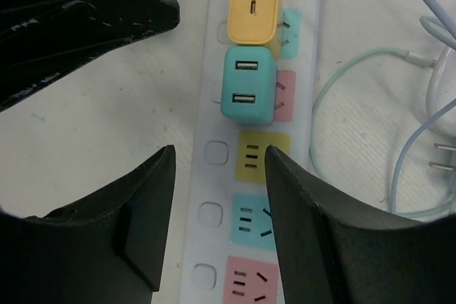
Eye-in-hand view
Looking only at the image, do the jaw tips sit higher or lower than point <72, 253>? higher
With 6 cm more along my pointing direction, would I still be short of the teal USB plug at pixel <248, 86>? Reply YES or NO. NO
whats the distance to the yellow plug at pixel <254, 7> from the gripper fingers approx. 8.3 cm
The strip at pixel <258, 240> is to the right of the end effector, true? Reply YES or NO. YES
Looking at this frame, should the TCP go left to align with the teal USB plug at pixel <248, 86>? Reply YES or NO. NO
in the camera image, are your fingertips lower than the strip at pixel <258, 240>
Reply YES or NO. NO
